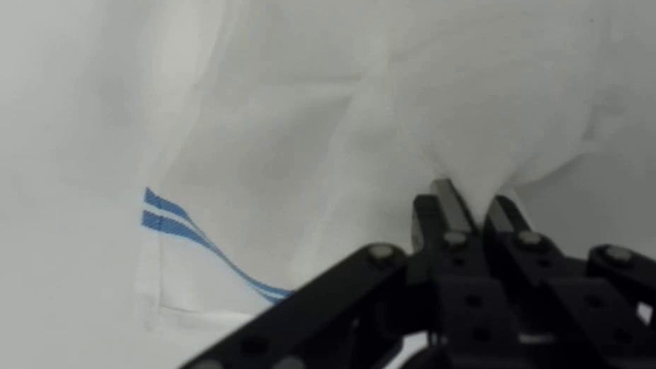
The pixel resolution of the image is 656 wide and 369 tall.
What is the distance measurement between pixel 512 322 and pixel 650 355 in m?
0.022

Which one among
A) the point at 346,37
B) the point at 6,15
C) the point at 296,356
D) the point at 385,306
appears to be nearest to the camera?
the point at 296,356

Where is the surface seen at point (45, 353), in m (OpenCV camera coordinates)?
(-0.178, 0.107, 0.350)

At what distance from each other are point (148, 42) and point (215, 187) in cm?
9.5

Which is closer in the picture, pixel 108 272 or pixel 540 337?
pixel 540 337

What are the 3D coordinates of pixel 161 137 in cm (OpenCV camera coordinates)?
(-9.5, -2.7, 30.4)

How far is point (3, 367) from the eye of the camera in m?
0.356

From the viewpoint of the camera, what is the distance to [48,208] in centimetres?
32.9

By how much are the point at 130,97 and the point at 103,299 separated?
0.417 ft

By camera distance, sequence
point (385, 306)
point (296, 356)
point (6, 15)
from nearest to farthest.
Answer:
1. point (296, 356)
2. point (385, 306)
3. point (6, 15)

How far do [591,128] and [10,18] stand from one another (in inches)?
13.13

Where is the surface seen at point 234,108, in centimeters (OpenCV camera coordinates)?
(-4.8, -3.9, 26.9)

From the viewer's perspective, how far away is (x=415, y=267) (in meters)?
0.126

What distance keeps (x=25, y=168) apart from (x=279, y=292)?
178 millimetres

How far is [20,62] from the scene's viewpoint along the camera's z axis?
312mm

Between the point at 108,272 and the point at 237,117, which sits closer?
the point at 237,117

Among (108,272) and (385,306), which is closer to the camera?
(385,306)

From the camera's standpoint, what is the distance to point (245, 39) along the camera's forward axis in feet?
0.858

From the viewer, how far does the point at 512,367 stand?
8.0 centimetres

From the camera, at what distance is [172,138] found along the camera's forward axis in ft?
0.966

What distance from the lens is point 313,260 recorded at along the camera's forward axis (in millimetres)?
255

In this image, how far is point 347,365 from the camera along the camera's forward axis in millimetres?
113

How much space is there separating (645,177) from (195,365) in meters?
0.275
